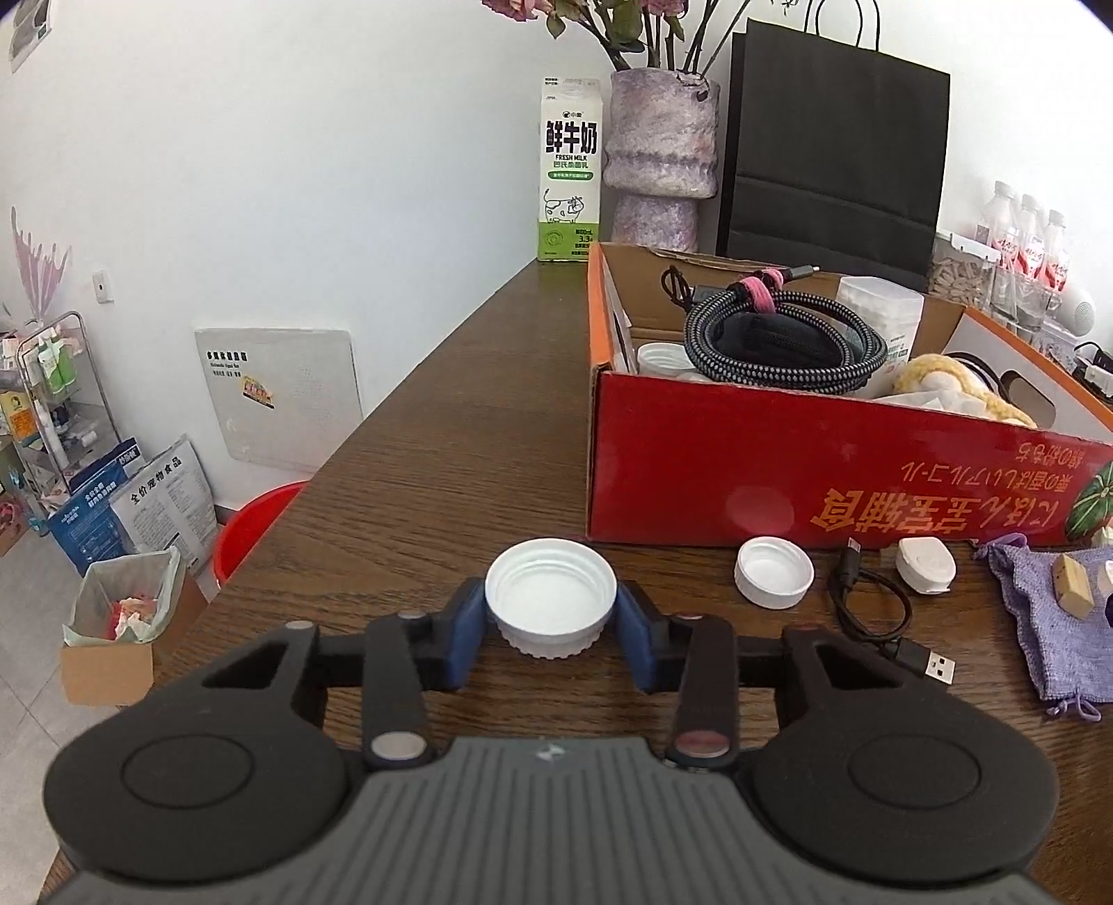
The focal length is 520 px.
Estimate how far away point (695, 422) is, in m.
0.161
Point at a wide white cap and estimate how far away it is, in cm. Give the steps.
Position in the image: (550, 592)
Edge pixels: (486, 598), (614, 598)
Apparent span = 614 - 486 = 128 px
True span ~ 3.5 cm
Distance = focal length * true span / apparent span = 520 * 3.5 / 128 = 14.2 cm
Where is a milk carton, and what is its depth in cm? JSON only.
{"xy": [570, 101], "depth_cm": 49.1}
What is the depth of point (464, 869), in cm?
3.9
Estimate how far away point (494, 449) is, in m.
0.255
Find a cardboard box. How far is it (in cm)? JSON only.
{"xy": [686, 463], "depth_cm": 17.1}
